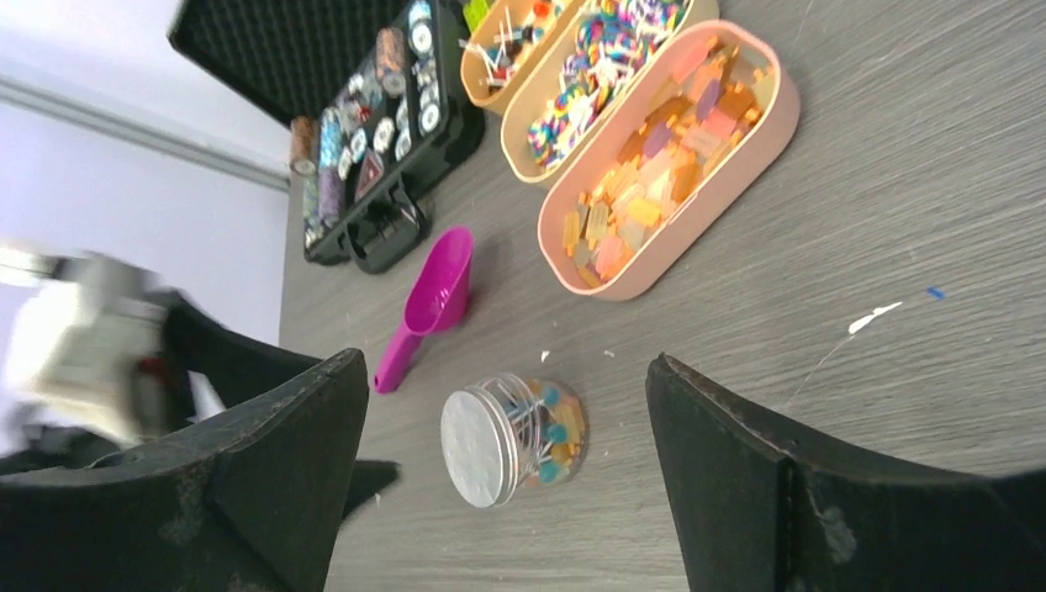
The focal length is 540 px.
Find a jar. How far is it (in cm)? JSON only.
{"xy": [513, 428], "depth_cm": 35.1}
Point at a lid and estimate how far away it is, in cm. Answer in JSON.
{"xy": [477, 437], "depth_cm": 36.4}
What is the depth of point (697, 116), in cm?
34.9
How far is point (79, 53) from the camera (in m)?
0.756
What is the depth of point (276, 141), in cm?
96.0
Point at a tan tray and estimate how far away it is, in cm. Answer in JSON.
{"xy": [743, 165], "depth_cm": 31.2}
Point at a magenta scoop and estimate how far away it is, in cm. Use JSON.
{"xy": [420, 323], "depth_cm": 51.9}
